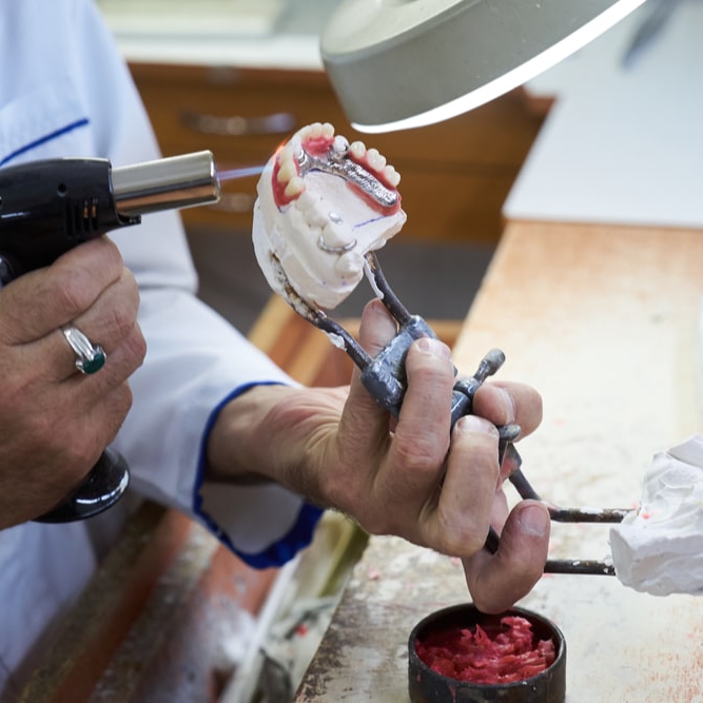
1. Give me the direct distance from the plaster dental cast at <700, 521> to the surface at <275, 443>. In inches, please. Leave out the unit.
9.1
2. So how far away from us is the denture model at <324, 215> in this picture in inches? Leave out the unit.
26.1
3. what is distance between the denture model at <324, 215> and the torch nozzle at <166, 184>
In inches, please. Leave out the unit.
2.5
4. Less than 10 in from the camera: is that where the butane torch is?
no
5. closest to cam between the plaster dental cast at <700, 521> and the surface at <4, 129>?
plaster dental cast at <700, 521>
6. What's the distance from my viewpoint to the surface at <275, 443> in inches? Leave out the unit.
32.4
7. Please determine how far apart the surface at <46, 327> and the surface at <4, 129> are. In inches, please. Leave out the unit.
9.4
